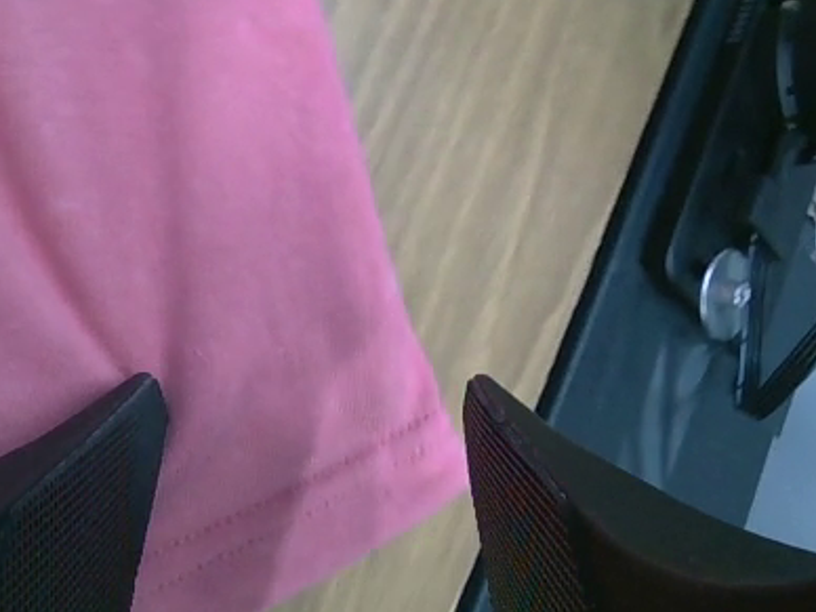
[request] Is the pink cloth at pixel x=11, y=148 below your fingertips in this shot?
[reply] No.
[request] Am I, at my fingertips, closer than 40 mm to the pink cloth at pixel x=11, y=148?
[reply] No.
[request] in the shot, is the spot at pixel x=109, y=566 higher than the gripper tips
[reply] No.
